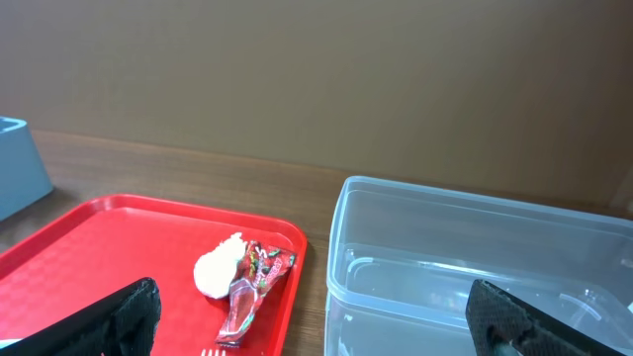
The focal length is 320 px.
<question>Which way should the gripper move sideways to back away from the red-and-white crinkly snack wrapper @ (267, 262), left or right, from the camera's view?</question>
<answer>Right</answer>
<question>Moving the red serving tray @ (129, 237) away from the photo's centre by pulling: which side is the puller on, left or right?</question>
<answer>Left</answer>
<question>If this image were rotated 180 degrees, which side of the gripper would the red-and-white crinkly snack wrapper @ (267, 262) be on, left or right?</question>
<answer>Right</answer>
